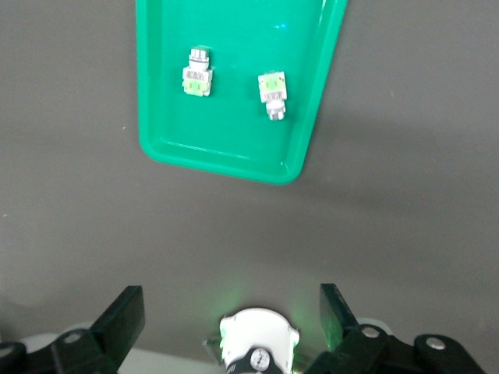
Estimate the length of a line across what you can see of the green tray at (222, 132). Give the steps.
Real size ≈ 27.0 cm
Opposite edges: (138, 91), (322, 91)
Size in pixels = 322 − 138 = 184 px
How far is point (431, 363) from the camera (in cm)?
8.8
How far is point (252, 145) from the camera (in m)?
0.507
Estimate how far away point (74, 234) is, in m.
0.647
